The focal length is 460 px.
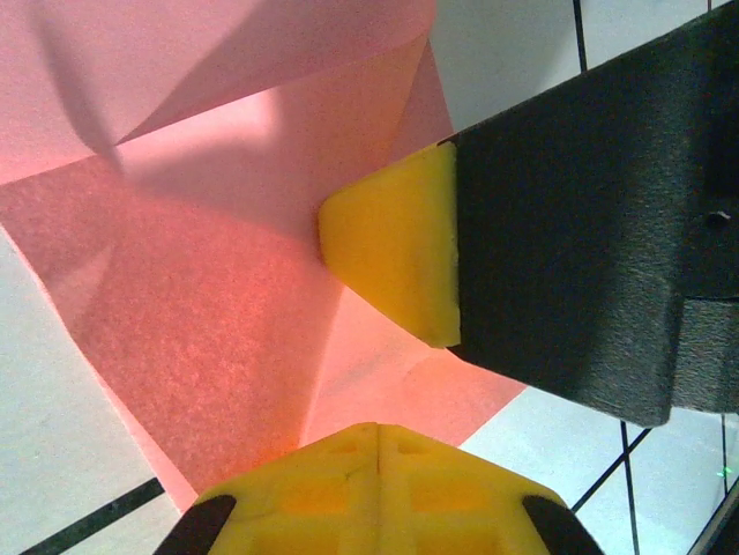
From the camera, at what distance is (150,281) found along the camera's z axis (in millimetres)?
83

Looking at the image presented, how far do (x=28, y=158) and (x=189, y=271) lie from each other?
0.100 feet

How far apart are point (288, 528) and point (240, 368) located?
0.041 metres

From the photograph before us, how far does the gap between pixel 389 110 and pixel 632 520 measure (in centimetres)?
21.1

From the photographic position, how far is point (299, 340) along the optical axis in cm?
10.1

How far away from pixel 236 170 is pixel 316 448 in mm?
54

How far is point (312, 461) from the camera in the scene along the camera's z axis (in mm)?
74

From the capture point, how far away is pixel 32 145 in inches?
2.80

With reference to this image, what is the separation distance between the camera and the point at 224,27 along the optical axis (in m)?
0.085

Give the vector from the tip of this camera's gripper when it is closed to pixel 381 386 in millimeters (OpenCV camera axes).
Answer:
(2, -7, 21)

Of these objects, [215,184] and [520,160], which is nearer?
[520,160]

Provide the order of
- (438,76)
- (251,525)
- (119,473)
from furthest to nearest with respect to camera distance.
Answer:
(438,76), (119,473), (251,525)

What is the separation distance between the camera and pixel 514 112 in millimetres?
63

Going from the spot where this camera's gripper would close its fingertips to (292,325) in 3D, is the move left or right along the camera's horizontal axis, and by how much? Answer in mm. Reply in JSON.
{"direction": "left", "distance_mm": 18}

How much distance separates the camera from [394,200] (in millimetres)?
76

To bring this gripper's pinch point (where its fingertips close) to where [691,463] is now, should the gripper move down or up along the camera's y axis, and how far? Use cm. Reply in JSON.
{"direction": "down", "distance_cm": 6.1}

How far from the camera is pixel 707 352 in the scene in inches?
2.79

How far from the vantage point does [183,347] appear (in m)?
0.087

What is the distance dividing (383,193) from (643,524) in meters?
0.224

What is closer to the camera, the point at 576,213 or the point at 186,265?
the point at 576,213

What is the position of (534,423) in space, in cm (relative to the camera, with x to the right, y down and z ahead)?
(5.6, 4.9, 15.4)

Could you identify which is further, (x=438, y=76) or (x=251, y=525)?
(x=438, y=76)

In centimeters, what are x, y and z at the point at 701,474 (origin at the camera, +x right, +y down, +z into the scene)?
(18.2, 10.6, 24.6)

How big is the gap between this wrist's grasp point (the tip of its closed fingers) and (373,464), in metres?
0.021

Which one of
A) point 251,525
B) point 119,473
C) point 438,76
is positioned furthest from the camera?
point 438,76

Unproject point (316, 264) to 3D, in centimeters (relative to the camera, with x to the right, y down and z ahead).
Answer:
(-1.1, -0.4, 10.1)

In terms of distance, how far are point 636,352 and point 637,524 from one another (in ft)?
0.640
